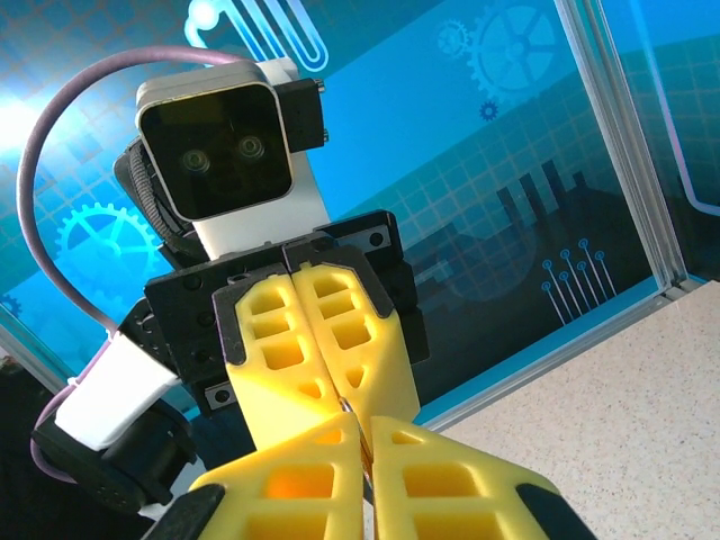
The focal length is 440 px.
**Looking at this photo, what's the depth of point [540, 140] (centimeters)?**
approx. 72.0 cm

**Looking at this photo, what's the depth of point [23, 108] (centimeters)?**
approx. 62.2 cm

**Looking at this photo, what's the depth of point [677, 196] (centimeters)?**
approx. 70.3 cm

